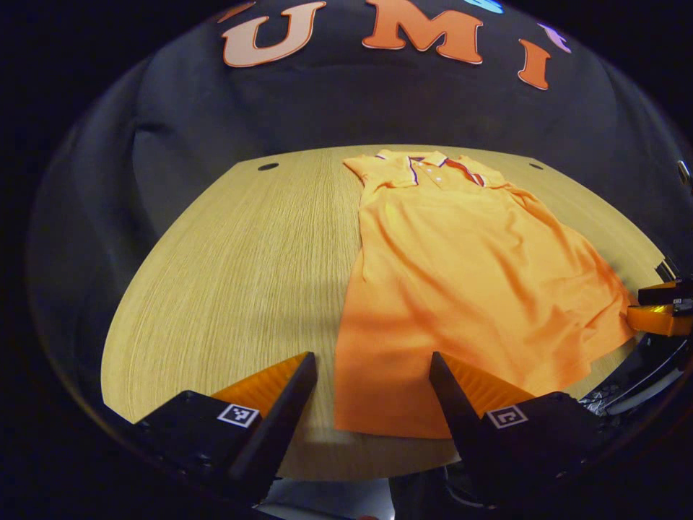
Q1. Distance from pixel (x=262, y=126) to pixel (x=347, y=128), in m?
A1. Just about 0.264 metres.

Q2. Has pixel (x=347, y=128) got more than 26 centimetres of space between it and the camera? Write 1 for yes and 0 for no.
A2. 1

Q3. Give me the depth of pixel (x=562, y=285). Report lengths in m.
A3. It's roughly 0.170 metres from the lens.

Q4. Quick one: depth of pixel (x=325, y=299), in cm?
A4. 20.1 centimetres, roughly.

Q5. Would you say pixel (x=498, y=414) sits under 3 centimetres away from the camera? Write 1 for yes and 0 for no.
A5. 0

